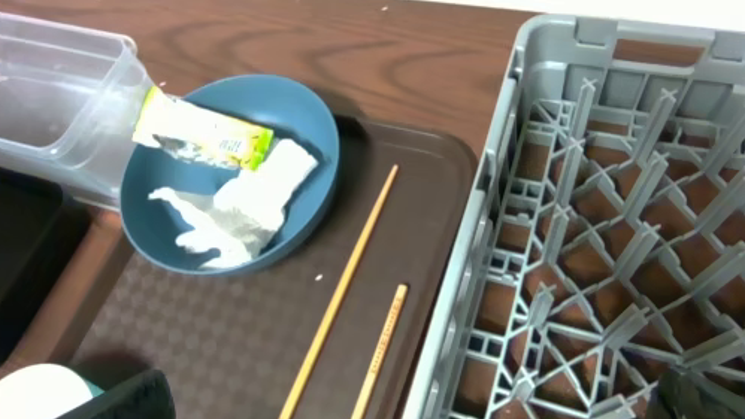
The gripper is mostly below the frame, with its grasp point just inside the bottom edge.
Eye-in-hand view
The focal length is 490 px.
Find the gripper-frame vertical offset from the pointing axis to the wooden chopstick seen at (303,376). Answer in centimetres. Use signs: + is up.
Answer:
-18.5
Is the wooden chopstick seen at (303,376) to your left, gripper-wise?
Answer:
yes
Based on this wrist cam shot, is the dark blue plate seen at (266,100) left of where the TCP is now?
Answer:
yes
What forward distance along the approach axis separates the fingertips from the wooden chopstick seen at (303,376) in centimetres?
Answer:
22.2
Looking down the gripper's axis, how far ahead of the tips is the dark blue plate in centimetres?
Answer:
40.0
